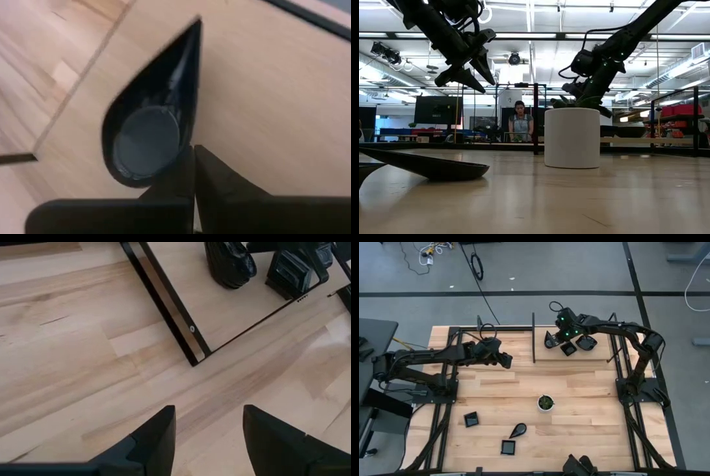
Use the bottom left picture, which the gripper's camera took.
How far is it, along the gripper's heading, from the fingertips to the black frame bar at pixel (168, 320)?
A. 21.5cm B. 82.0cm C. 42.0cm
A. 21.5cm
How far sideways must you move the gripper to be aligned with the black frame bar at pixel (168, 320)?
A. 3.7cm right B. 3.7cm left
B. 3.7cm left
